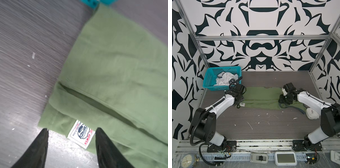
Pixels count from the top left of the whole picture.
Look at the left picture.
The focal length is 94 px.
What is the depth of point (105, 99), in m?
0.171
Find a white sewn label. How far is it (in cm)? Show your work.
Pixel: (81, 134)
Edge pixels: (71, 128), (91, 140)
Size in the image = √((91 − 71)² + (140 − 128)²) = 23 px
Actual size ≈ 4.0 cm
Depth = focal length × actual size ÷ size in the image = 94 × 4.0 ÷ 23 = 16.3 cm
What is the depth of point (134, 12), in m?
0.179
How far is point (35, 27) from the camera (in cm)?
15.7
